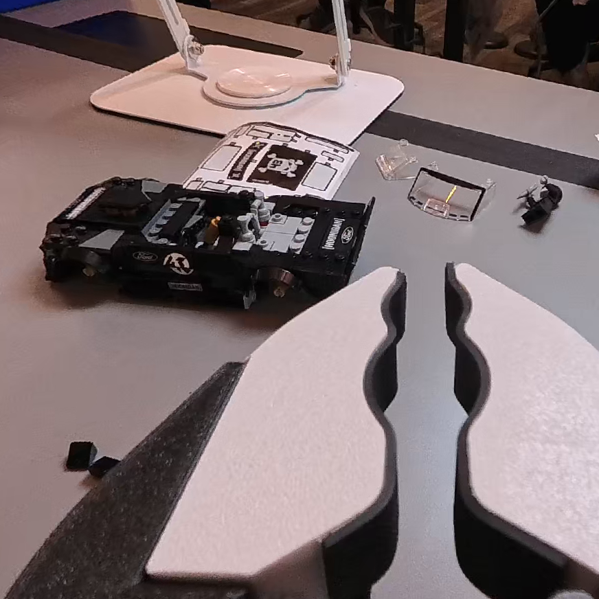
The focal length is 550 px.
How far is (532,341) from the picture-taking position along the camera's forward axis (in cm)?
9.3

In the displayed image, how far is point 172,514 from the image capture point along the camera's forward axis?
0.247ft

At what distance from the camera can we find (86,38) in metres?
0.632

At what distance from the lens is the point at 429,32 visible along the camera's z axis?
117.41 inches

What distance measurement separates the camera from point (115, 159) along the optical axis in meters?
0.423

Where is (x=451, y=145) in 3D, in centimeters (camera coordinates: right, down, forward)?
(12.0, -11.9, 41.4)

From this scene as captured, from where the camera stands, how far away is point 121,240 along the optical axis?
29.8 centimetres

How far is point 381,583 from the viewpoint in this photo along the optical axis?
180 mm

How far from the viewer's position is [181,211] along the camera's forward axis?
1.036 feet

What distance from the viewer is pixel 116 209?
314 mm

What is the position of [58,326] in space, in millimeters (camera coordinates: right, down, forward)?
(-107, 13, 295)
